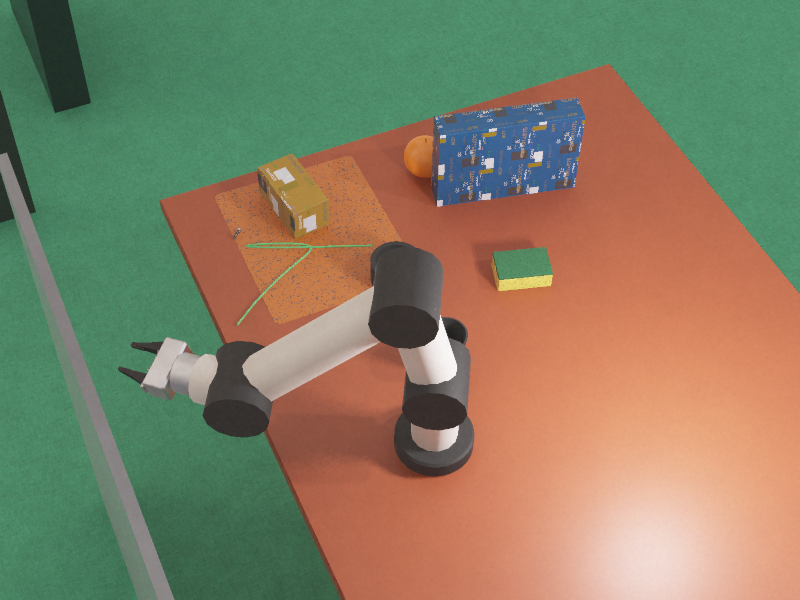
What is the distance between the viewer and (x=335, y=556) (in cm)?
206.7

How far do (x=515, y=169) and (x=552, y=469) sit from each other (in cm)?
61.8

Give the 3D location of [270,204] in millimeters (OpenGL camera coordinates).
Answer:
(-245, 181, -2529)

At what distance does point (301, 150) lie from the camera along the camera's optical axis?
3.94m

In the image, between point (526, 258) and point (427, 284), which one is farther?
point (526, 258)

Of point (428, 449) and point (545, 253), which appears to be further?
point (545, 253)

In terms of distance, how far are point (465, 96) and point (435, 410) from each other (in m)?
2.21

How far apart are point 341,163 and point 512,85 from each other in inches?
64.24

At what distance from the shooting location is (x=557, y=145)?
8.129 ft

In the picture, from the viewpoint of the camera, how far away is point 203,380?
1.99 m

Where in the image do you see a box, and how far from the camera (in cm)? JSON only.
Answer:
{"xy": [506, 151], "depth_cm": 246.3}

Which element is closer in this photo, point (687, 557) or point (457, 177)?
point (687, 557)

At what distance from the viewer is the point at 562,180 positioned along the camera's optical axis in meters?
2.56

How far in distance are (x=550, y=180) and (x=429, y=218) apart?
0.24m

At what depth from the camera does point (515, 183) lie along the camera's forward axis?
2535 millimetres

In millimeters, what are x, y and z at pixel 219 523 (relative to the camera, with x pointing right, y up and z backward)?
(-424, -525, -3140)

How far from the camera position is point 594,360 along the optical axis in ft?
7.59

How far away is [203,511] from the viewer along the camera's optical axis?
3.16 meters
